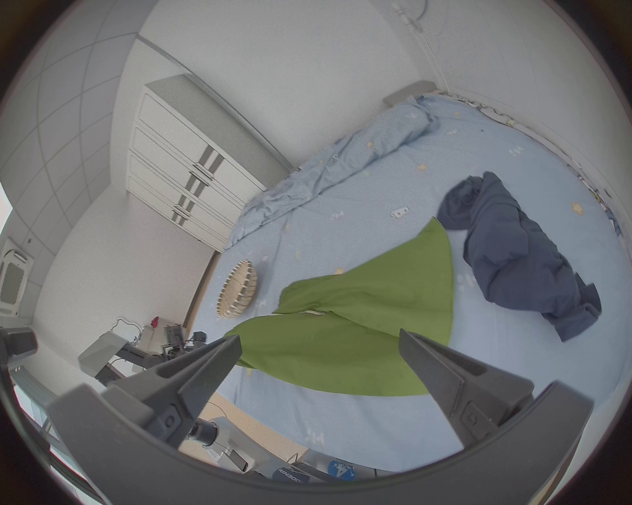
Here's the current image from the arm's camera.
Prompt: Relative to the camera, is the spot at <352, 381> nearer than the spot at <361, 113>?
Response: Yes.

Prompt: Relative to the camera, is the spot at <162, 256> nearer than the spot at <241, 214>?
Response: No.

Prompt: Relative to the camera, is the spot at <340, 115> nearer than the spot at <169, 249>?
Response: Yes.

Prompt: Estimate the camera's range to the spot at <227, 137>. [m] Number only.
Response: 1.23

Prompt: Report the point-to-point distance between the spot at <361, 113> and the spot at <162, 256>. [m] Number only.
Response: 3.59

